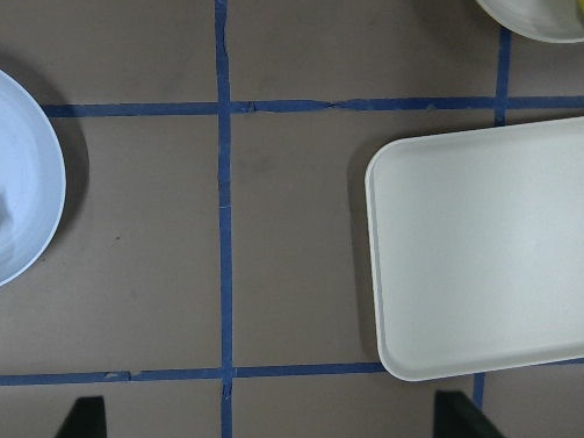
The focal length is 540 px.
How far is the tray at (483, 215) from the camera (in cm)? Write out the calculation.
Actual size ≈ 22.2 cm
Edges: (478, 131), (497, 368)
Size in pixels = √((497 − 478)² + (368 − 131)²) = 238 px
Depth = focal length × actual size / size in pixels = 540 × 22.2 / 238 = 50.4 cm
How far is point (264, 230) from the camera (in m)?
0.472
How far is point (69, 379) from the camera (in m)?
0.488
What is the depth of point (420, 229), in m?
0.476
